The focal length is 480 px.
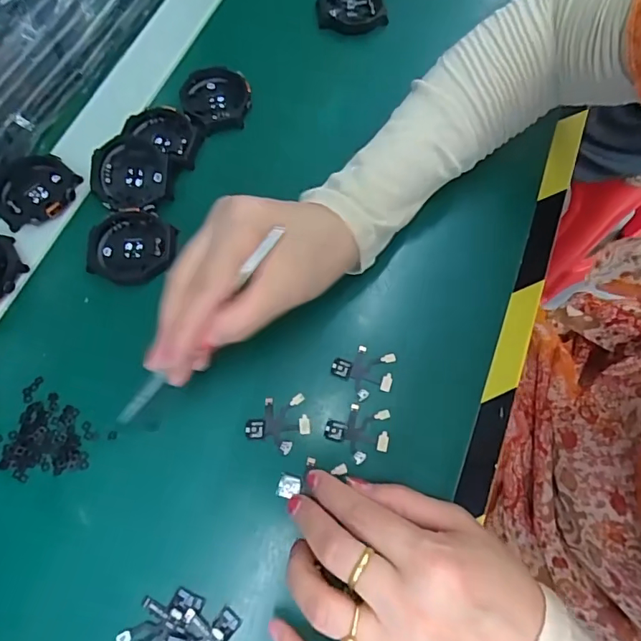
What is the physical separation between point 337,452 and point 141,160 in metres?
0.225

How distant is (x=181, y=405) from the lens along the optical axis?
0.888ft

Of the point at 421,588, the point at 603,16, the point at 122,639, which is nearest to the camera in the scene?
the point at 421,588

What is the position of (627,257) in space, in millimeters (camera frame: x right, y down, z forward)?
(169, -35, 263)

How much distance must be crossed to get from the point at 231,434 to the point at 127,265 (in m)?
0.125

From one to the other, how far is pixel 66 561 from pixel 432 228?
0.284 m

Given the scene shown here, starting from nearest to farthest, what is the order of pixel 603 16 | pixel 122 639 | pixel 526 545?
pixel 122 639, pixel 603 16, pixel 526 545

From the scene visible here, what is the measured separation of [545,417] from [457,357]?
17.6cm

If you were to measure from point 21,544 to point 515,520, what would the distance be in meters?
0.352

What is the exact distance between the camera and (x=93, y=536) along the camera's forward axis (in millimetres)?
247

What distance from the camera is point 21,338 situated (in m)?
0.286

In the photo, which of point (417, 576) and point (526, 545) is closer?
point (417, 576)

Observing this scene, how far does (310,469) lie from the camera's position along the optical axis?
0.262 metres

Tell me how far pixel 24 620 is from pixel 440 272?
29.6 centimetres

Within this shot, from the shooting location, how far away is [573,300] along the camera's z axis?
45.0 cm

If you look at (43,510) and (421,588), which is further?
(43,510)

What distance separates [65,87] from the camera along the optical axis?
1.113 ft

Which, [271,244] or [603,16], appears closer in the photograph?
[271,244]

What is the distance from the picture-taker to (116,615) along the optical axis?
9.20 inches

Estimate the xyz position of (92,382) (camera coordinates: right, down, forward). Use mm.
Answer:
(-132, 36, 277)

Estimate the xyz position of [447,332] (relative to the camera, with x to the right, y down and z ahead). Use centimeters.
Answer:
(7.8, 0.7, 29.6)

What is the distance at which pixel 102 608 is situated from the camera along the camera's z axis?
9.24 inches

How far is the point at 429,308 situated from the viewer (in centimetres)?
30.4
